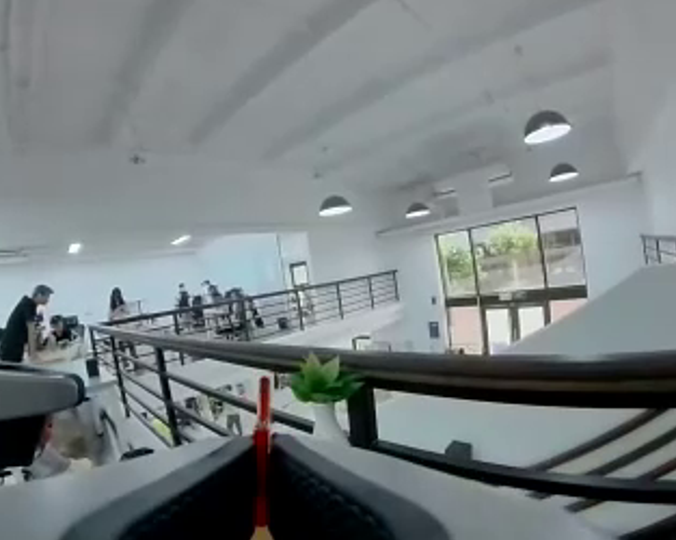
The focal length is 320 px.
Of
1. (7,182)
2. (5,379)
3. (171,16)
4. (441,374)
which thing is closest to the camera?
(5,379)

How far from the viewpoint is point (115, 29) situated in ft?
7.025

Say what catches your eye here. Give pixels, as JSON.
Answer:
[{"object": "thin red star stick", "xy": [262, 454]}]

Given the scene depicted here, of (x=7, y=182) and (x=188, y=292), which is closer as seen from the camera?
(x=7, y=182)

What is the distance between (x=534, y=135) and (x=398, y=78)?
195.1cm

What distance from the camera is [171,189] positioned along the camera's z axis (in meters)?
4.447

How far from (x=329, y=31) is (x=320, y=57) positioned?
430mm

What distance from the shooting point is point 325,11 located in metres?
2.826

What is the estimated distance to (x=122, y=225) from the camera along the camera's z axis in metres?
3.956

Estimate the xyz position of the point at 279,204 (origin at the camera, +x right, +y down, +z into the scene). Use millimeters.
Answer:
(-1022, -1191, 5721)

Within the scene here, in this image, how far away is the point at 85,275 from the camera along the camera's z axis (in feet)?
14.469

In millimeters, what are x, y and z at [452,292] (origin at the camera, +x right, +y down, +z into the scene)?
(2590, 497, 7390)

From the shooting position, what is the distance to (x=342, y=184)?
6714 millimetres

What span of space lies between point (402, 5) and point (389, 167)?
397.1 centimetres

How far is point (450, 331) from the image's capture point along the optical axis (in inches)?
291.92

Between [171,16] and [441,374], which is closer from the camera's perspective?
[441,374]

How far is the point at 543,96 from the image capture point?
179.94 inches

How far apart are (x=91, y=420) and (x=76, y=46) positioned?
392.8cm
